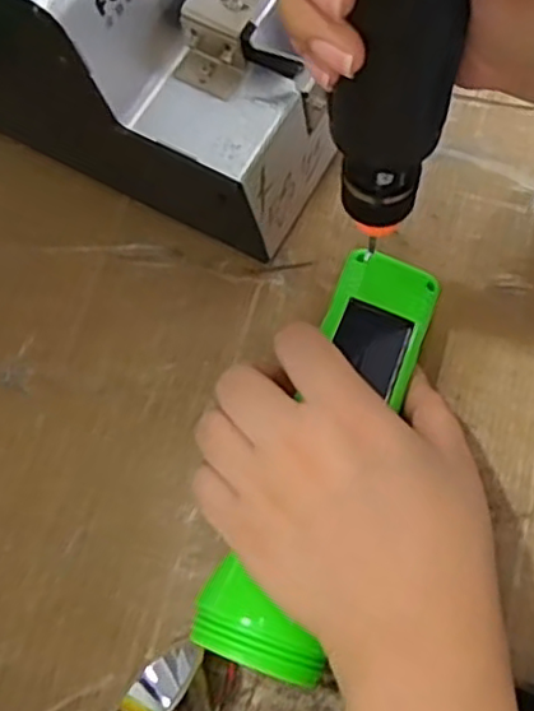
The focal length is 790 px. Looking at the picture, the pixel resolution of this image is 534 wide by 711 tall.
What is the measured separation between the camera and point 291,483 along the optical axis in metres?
0.27

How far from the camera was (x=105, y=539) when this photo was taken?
347mm

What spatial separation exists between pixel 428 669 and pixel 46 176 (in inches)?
11.18

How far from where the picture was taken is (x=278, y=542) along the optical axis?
0.871 feet

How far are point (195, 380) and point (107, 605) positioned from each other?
97 mm

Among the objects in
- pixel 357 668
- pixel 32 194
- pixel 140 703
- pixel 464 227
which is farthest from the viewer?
pixel 32 194

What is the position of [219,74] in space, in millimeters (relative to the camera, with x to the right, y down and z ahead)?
(-18, -111, 305)

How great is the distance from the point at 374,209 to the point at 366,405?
0.07 m

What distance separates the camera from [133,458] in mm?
355

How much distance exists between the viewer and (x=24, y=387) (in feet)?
1.21

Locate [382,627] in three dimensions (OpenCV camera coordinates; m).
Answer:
(0.036, 0.082, 0.247)

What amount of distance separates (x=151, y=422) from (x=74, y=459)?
1.39 inches

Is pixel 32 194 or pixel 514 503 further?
pixel 32 194

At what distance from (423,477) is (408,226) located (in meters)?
0.14

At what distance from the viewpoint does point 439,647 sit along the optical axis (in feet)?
0.78

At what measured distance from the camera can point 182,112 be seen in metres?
0.30

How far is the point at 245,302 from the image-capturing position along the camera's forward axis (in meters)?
0.36

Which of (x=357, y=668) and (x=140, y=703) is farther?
(x=140, y=703)

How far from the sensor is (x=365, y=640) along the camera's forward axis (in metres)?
0.25

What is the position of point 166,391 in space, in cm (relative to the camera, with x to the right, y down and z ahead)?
(-4.3, 1.4, 36.0)

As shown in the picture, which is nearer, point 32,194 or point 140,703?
point 140,703

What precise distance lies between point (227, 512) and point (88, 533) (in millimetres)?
93

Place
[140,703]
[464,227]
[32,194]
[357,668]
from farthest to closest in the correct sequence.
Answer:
[32,194] > [464,227] > [140,703] > [357,668]
